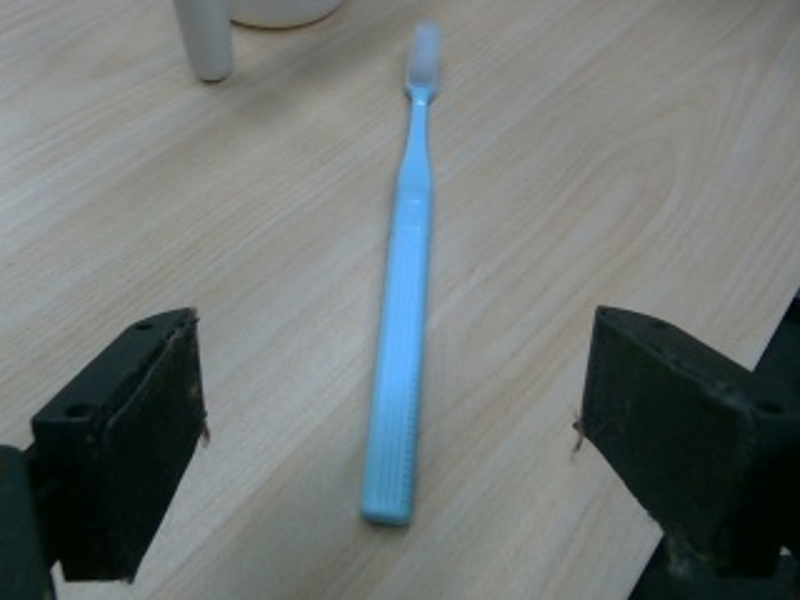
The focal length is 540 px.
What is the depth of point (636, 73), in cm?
22.8
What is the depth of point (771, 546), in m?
0.066
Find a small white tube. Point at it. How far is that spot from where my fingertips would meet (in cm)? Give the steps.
Where the fingertips would meet: at (399, 336), depth ≈ 11.4 cm
Small white tube: at (206, 51), depth ≈ 19.4 cm
Ahead = object depth − fingertip depth = 19.4 − 11.4 = 8.0 cm
Right of the fingertips ≈ -6.2 cm
Down from the fingertips ≈ -9.7 cm
Distance = √(ahead² + right² + down²) = √(8.0² + (-6.2)² + (-9.7)²) = 14.0 cm
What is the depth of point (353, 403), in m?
0.144
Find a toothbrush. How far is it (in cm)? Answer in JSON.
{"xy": [386, 496], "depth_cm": 12.8}
